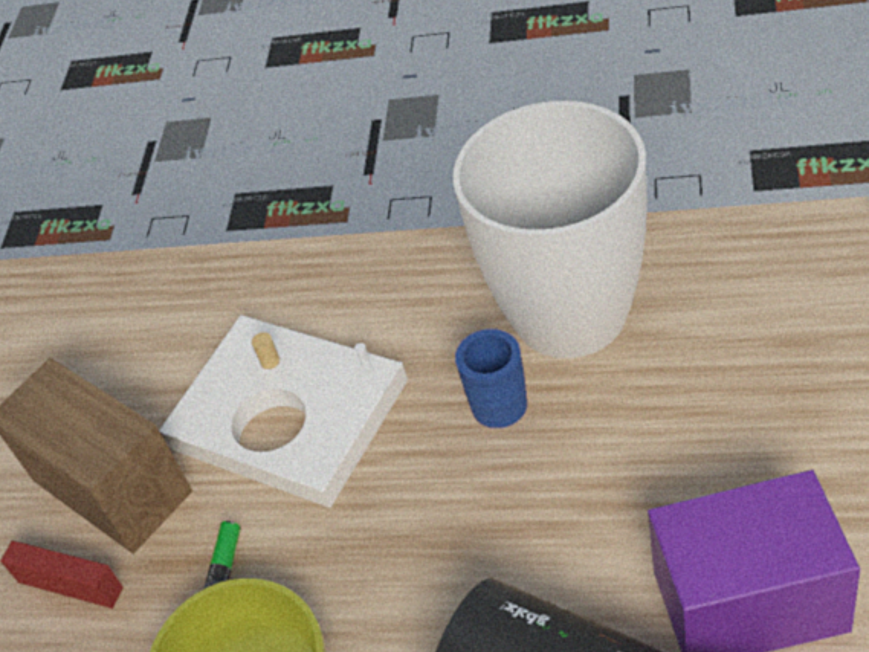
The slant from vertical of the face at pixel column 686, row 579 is 90°.
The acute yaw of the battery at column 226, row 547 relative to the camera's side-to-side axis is 83°.
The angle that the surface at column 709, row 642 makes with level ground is 90°.
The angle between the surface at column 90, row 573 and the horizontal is 1°.
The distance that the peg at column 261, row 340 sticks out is 1.8 centimeters.
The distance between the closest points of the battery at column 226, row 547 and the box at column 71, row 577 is 4.4 centimeters.
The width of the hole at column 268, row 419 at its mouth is 3.9 centimeters.
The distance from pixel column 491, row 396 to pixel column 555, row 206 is 11.2 centimeters.
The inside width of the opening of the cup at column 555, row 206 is 8.1 centimeters.
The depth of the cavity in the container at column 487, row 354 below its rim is 3.7 centimeters.
